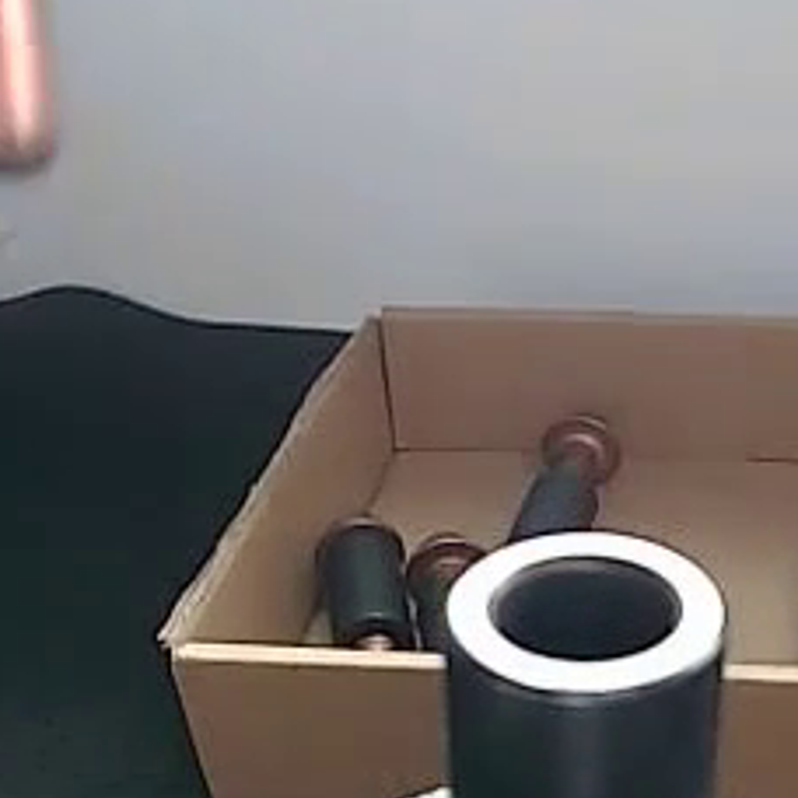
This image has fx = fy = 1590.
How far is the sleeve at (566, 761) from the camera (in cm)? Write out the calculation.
Physical span ≈ 1.8 cm
Edge pixels: (449, 761), (715, 761)
Span in pixels = 715 − 449 = 266 px
Depth = focal length × physical span ÷ span in pixels = 1590 × 1.8 ÷ 266 = 10.8 cm
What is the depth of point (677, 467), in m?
0.436
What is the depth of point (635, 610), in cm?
10.9
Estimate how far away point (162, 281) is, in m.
0.514
